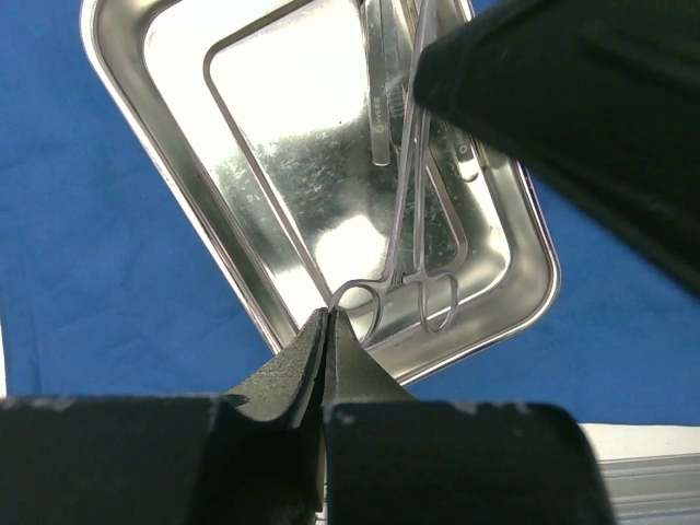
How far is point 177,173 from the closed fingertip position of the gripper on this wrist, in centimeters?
11.3

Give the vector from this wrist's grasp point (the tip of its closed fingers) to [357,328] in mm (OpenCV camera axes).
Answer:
(11, 22, 124)

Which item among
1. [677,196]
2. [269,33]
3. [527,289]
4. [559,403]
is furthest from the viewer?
[559,403]

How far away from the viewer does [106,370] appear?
267 millimetres

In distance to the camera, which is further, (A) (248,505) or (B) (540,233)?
(B) (540,233)

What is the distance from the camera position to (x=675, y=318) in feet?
0.951

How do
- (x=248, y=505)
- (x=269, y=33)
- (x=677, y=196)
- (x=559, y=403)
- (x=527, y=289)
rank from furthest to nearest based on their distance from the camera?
1. (x=559, y=403)
2. (x=527, y=289)
3. (x=269, y=33)
4. (x=677, y=196)
5. (x=248, y=505)

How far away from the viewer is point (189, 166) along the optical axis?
0.232 meters

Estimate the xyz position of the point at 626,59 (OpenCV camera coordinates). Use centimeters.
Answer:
(4.4, -3.3, 6.7)

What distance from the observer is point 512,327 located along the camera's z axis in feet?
0.792

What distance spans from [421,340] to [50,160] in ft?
0.764

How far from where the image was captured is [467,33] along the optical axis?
84mm

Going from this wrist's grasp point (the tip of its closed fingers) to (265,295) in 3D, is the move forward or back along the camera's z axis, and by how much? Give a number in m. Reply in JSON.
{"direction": "forward", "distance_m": 0.099}

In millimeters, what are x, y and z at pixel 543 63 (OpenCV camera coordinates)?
(34, -36, 75)

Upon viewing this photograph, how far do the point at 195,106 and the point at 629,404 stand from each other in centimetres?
35.2

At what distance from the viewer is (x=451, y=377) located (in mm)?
289

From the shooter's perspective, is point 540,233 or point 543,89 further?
point 540,233

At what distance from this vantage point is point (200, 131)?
0.766ft

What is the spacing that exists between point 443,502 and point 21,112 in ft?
0.909

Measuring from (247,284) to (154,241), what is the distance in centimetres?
6.6

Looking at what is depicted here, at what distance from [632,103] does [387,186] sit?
0.184 meters

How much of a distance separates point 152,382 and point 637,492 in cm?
38.8

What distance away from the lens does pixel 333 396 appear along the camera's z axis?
0.249 ft

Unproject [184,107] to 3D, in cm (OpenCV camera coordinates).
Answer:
(-8.8, -8.5, 22.9)

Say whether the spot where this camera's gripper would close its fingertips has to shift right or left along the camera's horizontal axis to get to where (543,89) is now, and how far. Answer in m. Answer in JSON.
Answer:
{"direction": "right", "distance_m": 0.040}

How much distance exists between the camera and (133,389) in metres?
0.272

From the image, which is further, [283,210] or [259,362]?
[259,362]
